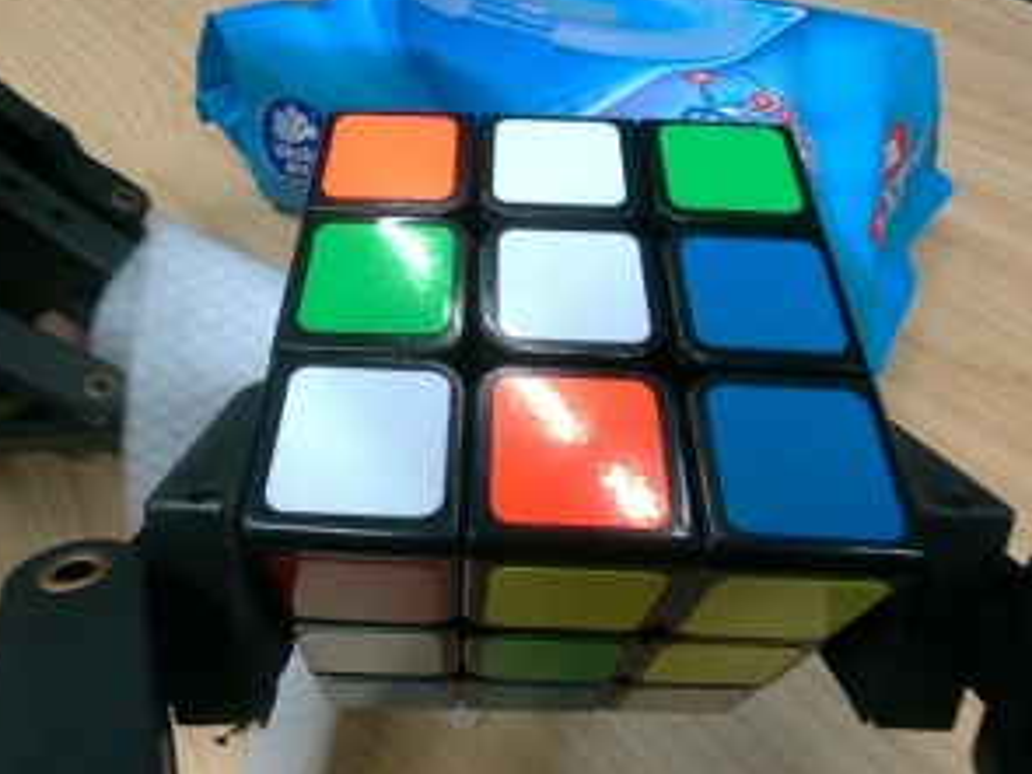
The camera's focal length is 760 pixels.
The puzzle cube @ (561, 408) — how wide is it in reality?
4.9 cm

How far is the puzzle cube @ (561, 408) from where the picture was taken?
6.0 cm

